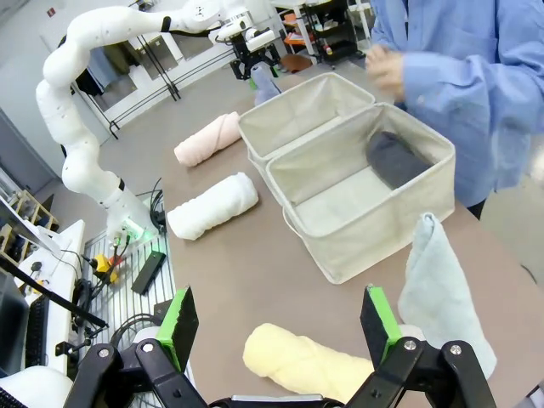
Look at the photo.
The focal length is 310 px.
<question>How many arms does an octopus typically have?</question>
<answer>An octopus typically has eight arms.</answer>
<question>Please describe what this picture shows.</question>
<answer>A gripper camera looks over a brown table holding rolled cloths and a divided fabric bin, with a white robotic arm on the left and a person standing on the far side.</answer>
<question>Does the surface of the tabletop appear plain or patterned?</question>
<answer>The tabletop appears plain, without any pattern.</answer>
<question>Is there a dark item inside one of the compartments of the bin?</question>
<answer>Yes, there is.</answer>
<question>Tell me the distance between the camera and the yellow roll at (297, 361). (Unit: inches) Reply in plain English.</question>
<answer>The yellow roll at (297, 361) is at a depth of 15.1 inches.</answer>
